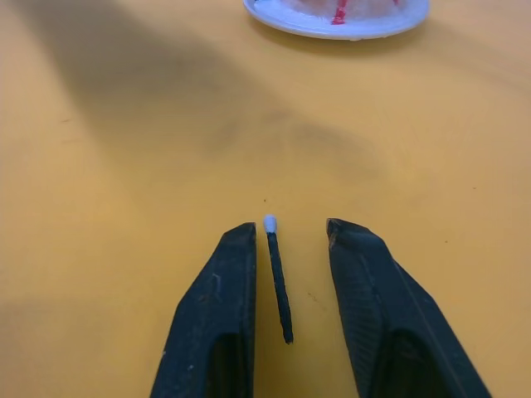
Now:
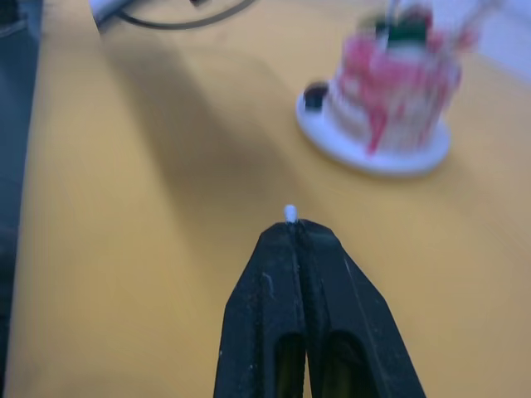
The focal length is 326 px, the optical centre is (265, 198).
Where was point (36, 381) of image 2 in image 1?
out of view
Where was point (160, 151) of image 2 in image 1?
[81, 74]
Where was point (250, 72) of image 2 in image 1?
out of view
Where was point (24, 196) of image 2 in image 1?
out of view
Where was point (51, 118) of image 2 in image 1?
out of view
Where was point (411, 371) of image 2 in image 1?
on the gripper
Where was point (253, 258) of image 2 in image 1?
on the gripper
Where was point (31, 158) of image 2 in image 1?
out of view
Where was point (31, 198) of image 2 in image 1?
out of view
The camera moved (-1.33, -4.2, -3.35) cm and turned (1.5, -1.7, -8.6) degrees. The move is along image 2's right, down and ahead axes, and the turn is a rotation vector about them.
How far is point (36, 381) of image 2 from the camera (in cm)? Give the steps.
In image 1: out of view, so can't triangulate
Depth ~ 10.8 cm
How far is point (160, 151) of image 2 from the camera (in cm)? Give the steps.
In image 1: (81, 74)
Lens distortion: small
With the camera's turn undone = (81, 74) rotated by (-1.5, 1.7, 8.6) degrees = (115, 61)
Disparity in y = 61 - 151 = -90 px
Pixels from centre = 61 - 198 = -137 px
Depth = (focal length * move down - pixels from centre * move ahead) / disparity = (326 * (-4.2) - (-137) * (-3.35)) / (-90) = (-1369.2 - 458.95) / (-90) = -1828.15 / (-90) = 20.3 cm
